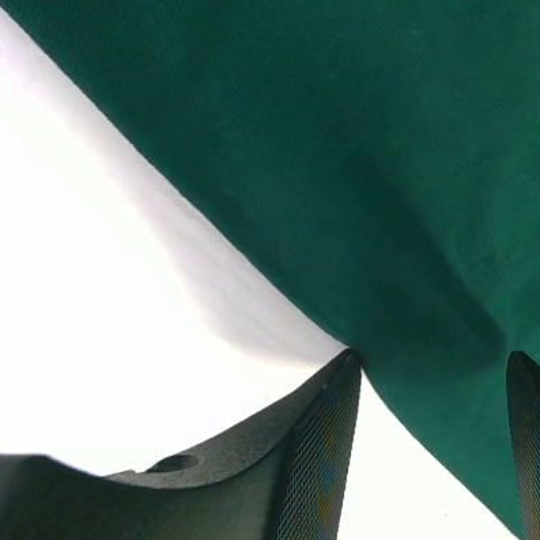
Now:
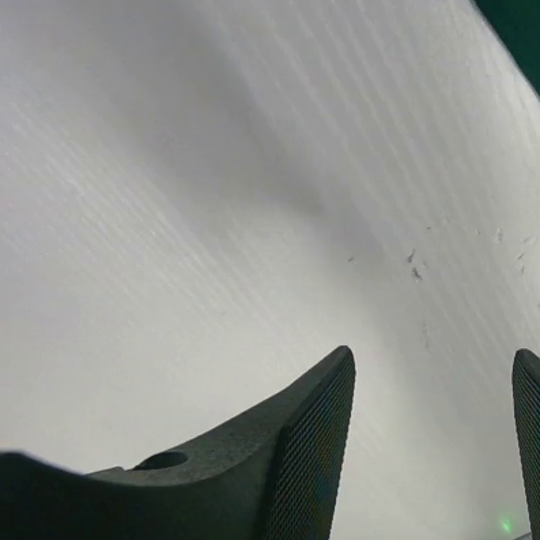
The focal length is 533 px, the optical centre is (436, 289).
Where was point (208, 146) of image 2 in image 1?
hidden
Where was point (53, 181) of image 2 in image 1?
hidden
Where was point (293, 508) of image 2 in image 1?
on the gripper
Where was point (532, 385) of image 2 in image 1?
on the gripper
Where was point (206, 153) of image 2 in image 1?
hidden
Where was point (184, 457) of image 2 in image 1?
on the gripper
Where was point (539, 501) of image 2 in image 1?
on the gripper
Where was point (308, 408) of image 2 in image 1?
on the gripper
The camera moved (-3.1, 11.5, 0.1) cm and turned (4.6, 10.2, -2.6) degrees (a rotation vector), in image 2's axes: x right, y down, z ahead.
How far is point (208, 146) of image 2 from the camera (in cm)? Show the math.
In image 1: hidden, so can't triangulate
Estimated depth: about 15.5 cm
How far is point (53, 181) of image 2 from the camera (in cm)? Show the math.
In image 1: hidden, so can't triangulate
Estimated depth: about 15.0 cm
